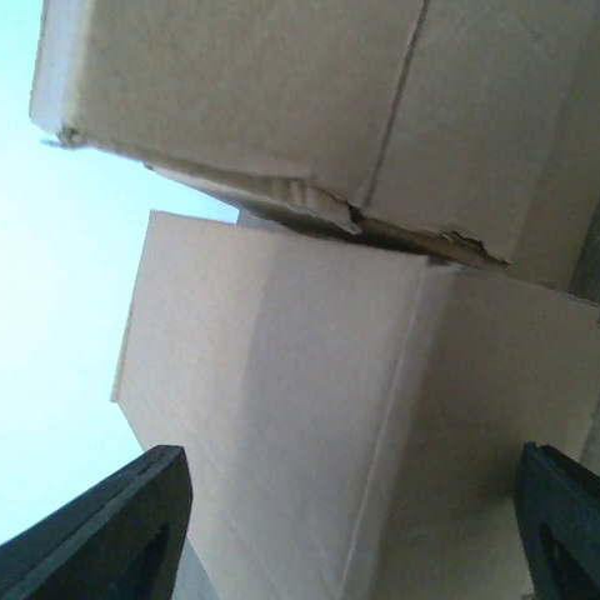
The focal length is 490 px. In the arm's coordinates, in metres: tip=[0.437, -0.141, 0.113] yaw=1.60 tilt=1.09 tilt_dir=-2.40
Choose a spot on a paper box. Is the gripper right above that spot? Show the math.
Paper box: at (354, 394)
Where the gripper would land: (353, 476)
Offset right in the image ≈ 0.011 m
Offset up in the image ≈ 0.015 m
Image right, in the arm's axes = (cos(yaw), sin(yaw)) = (cos(1.60), sin(1.60)) = (-0.029, 1.000)
Image up, in the arm's axes = (-sin(yaw), cos(yaw)) = (-1.000, -0.029)
Move = offset right × image right + offset up × image up = 0.011 × (-0.029, 1.000) + 0.015 × (-1.000, -0.029) = (-0.015, 0.011) m
New position = tip + move = (0.437, -0.141) + (-0.015, 0.011) = (0.422, -0.130) m
Length of the move = √((-0.015)² + 0.011²) = 0.019 m
Lined up (within 0.02 m)? 0.019 < 0.02, so yes
